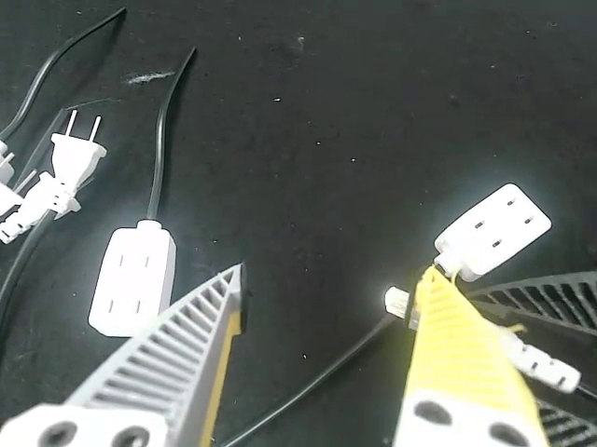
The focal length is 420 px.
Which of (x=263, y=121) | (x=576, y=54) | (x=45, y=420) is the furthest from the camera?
(x=576, y=54)

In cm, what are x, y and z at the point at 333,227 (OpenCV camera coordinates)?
(2.5, 0.6, 23.1)

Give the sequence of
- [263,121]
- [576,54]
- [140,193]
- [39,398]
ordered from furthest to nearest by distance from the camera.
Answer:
[576,54] → [263,121] → [140,193] → [39,398]

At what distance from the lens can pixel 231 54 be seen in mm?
289

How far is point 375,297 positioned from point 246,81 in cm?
16.1

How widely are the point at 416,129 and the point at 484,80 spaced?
0.07 metres

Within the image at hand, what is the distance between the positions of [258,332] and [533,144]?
0.649ft

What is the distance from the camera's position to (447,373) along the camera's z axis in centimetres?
8.0

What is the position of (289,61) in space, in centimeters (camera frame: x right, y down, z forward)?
(0.1, -10.5, 28.7)

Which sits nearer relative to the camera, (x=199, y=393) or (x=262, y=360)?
(x=199, y=393)

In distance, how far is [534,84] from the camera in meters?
0.28

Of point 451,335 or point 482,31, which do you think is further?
point 482,31

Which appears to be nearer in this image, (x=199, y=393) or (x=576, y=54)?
(x=199, y=393)

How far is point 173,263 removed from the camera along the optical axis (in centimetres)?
21.3

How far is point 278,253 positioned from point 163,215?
67mm

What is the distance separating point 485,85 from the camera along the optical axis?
0.28 m

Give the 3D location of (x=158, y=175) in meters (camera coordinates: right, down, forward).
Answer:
(-0.072, -0.023, 0.237)

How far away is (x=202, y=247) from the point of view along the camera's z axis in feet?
0.74

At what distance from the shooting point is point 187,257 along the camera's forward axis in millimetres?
222

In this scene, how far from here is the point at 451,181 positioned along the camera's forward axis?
246 millimetres

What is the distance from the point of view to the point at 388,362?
0.654ft

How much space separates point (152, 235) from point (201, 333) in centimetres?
12.2

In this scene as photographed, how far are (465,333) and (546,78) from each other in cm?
26.3
